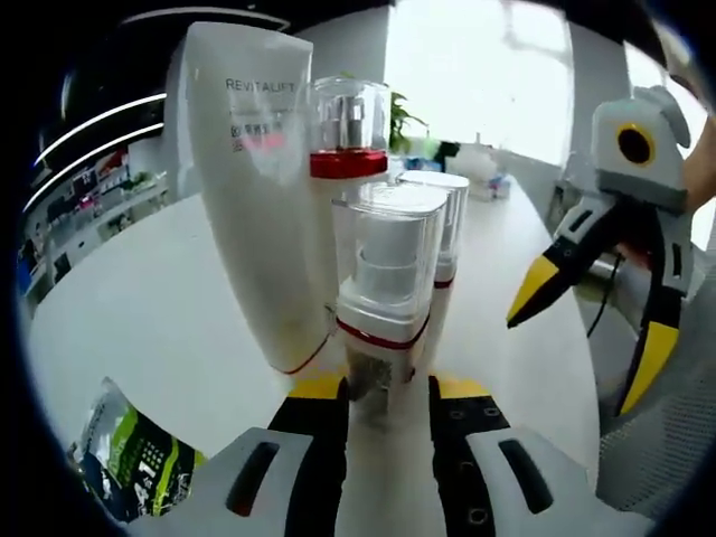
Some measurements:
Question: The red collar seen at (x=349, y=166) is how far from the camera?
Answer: approx. 9.6 centimetres

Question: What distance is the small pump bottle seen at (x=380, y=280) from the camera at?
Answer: approx. 6.1 centimetres

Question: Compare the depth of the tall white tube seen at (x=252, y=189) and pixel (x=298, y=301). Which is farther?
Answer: pixel (x=298, y=301)

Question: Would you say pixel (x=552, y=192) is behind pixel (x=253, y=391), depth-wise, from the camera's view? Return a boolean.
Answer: true

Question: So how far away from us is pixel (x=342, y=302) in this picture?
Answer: approx. 6.9 centimetres

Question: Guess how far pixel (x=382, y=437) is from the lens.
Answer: approx. 11.1 centimetres

